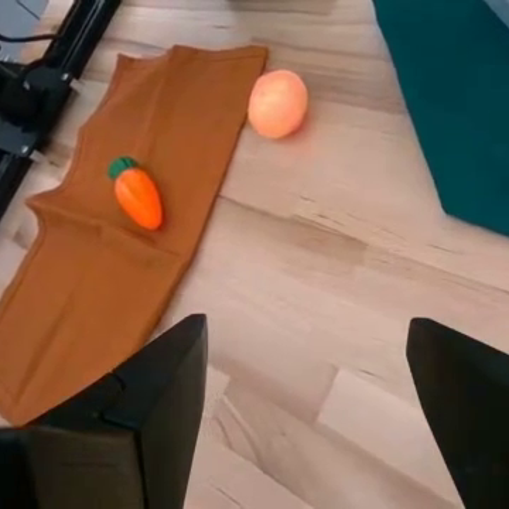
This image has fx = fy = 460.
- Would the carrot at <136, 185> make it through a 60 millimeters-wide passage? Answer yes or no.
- Yes
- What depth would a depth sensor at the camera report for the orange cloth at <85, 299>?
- 469 millimeters
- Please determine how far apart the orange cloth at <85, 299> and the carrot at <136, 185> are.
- 128 millimeters
